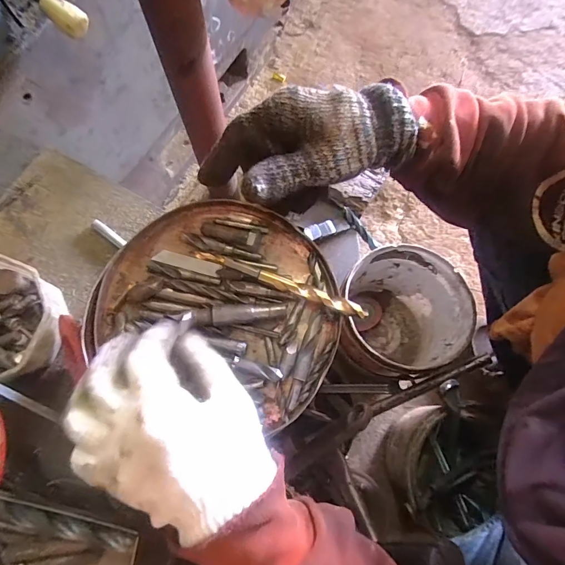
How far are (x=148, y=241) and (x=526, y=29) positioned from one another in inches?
41.79

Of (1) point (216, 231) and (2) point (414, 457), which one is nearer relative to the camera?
(1) point (216, 231)

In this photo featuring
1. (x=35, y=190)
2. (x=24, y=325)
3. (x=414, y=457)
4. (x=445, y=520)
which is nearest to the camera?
(x=24, y=325)

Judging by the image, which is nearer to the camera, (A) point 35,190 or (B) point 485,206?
(B) point 485,206

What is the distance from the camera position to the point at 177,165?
2.473ft

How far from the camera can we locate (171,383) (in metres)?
0.235

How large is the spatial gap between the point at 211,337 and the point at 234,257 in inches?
2.85

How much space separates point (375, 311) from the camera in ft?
2.262

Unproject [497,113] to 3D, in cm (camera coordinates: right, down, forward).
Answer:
(17.0, -13.4, 29.1)

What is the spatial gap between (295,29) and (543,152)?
776 mm

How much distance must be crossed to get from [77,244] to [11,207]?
3.55 inches

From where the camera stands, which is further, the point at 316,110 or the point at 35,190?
the point at 35,190

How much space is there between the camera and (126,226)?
0.434 metres

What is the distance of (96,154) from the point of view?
0.540 metres

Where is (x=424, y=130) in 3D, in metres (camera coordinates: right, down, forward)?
(0.111, -0.119, 0.288)

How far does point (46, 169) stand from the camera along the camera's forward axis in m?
0.440

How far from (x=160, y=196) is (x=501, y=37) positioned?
88.2 centimetres

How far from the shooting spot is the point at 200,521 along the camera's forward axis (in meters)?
0.213

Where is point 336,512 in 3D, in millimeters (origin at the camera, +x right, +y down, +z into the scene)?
(40, 171, 273)

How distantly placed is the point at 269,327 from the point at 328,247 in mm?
381

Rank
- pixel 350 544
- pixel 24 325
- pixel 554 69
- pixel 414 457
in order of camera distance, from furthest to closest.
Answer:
pixel 554 69 → pixel 414 457 → pixel 24 325 → pixel 350 544

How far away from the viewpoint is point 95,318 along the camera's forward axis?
1.050 ft

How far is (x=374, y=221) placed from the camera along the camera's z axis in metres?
0.794
